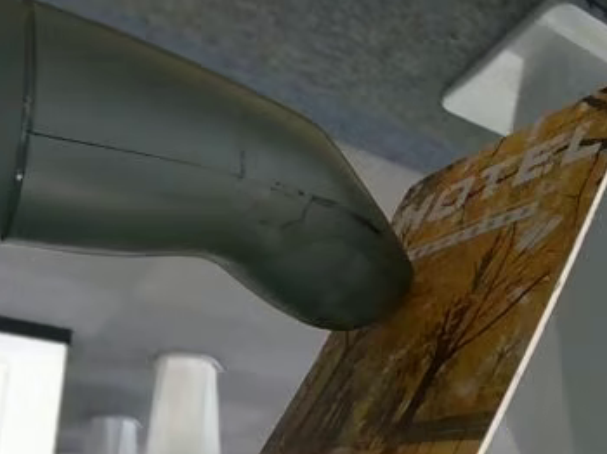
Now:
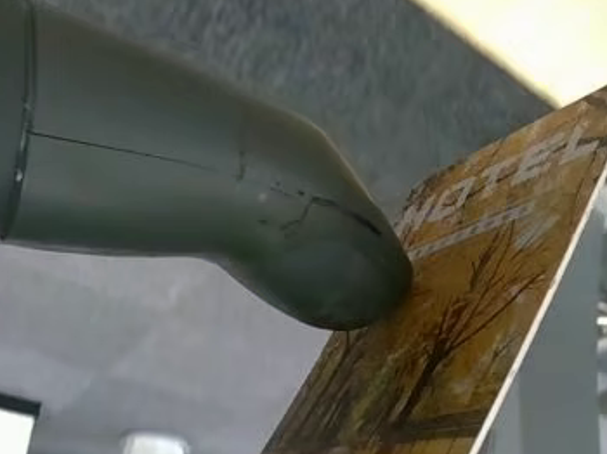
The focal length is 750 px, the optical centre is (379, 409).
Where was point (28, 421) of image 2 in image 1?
[61, 349]
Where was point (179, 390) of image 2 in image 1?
[206, 307]
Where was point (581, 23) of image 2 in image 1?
out of view
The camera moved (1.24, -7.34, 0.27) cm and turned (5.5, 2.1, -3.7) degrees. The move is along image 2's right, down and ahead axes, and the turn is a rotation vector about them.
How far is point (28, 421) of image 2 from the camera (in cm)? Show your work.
In image 1: (61, 349)
Lens distortion: small
Without the rotation = (61, 349) rotated by (-5.5, -2.1, 3.7) degrees = (32, 399)
Parallax in y = 399 - 421 = -22 px
Pixels from centre = 399 - 409 = -10 px
Depth = (focal length * move down - pixels from centre * move ahead) / parallax = (750 * (-7.34) - (-10) * 0.27) / (-22) = (-5505 - (-2.7)) / (-22) = -5502.3 / (-22) = 250.1 cm
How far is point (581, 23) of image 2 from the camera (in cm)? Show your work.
In image 1: out of view, so can't triangulate
Depth by eye ≈ 20.6 cm
